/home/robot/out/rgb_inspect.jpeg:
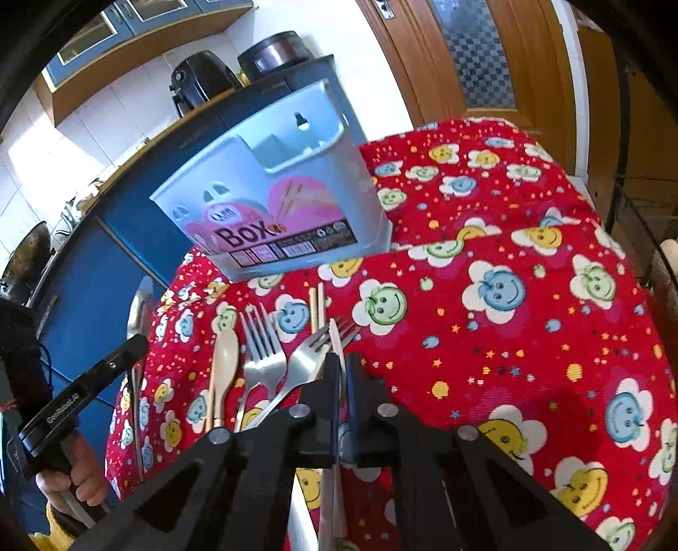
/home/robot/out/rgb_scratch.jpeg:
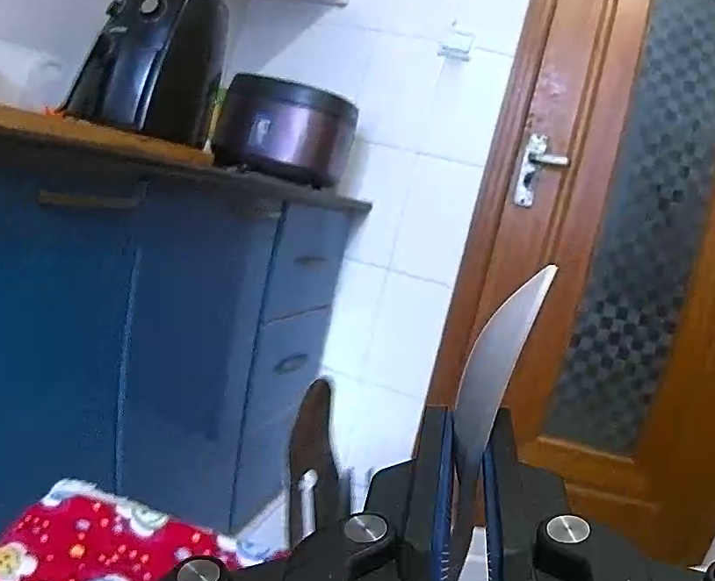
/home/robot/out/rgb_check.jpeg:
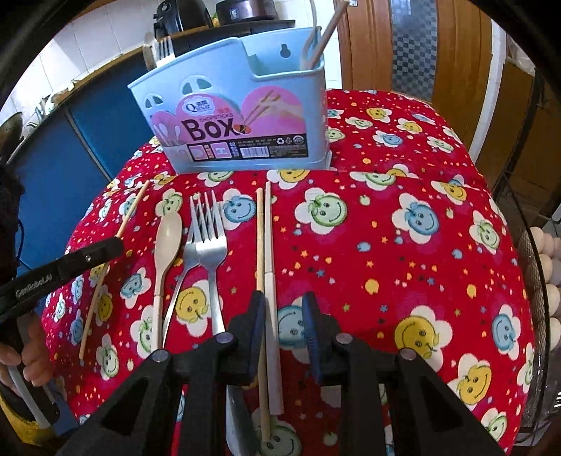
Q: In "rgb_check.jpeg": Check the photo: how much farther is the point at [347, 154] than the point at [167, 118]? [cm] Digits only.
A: 5.3
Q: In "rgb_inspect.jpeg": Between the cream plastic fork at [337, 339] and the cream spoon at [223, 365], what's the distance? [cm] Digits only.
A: 10.4
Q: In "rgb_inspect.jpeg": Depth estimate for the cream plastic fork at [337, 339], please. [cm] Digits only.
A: 16.2
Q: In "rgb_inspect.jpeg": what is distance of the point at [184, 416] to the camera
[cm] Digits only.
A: 18.6
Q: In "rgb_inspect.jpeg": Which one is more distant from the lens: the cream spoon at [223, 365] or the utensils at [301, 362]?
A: cream spoon
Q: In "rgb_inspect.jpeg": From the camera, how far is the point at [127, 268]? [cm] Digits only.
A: 49.0
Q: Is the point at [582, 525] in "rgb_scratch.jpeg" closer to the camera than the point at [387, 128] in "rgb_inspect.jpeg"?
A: yes
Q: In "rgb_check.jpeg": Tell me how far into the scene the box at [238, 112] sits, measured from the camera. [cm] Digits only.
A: 14.7
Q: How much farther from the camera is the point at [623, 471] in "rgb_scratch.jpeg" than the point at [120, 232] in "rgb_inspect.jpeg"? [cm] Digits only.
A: 75.2
